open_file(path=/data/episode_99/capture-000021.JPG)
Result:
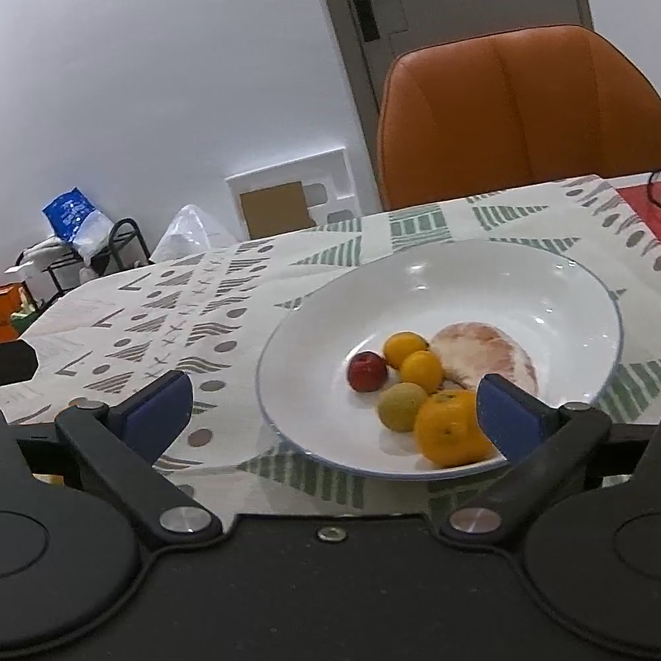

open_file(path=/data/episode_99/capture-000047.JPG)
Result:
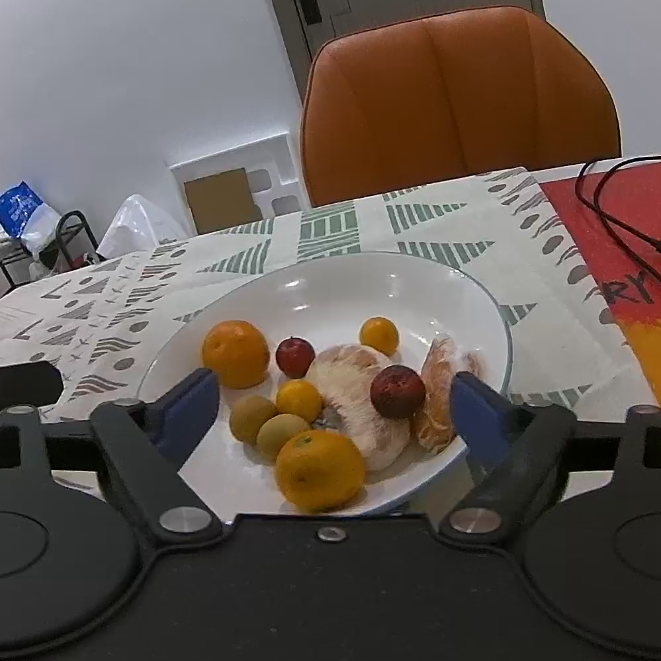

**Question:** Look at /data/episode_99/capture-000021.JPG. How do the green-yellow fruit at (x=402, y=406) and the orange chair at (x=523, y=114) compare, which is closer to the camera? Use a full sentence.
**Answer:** Depth-wise, of the green-yellow fruit at (x=402, y=406) and the orange chair at (x=523, y=114), the nearer is the green-yellow fruit.

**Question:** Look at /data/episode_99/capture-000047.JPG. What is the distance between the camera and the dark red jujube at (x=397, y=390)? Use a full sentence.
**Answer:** Looking through the camera, the dark red jujube at (x=397, y=390) is about 219 mm away.

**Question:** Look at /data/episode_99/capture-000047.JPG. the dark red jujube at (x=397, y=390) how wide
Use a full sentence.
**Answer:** To grasp the dark red jujube at (x=397, y=390), the gripper must open about 26 mm.

